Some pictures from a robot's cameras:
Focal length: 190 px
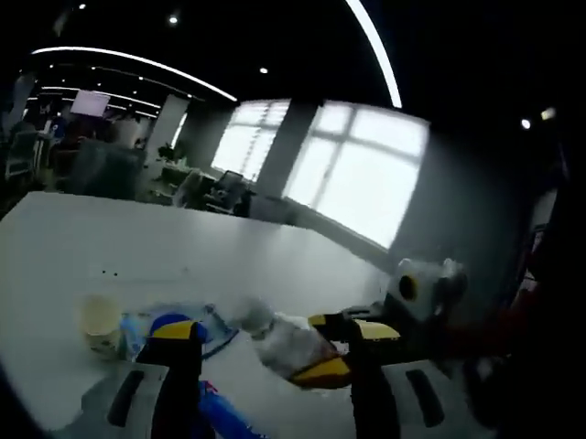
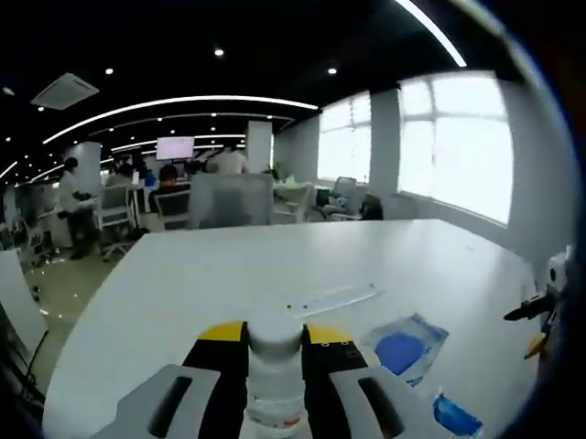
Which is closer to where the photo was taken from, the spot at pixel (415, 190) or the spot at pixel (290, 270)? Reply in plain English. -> That's the spot at pixel (290, 270).
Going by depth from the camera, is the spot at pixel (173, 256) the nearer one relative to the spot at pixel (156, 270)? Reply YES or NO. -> NO
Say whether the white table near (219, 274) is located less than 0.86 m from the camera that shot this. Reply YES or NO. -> YES
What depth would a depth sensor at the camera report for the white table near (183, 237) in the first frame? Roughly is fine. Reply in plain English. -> Estimated at 0.6 m.
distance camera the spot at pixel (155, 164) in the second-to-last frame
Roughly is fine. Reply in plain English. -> It's 2.2 m away.
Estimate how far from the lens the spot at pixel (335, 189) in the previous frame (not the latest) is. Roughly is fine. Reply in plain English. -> It's about 2.5 m away.
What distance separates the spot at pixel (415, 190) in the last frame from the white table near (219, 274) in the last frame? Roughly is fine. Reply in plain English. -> Around 2.7 m.
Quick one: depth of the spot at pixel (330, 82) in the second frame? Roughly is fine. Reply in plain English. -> Approximately 3.0 m.
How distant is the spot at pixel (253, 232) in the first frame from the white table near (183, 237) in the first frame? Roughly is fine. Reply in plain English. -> 0.4 m
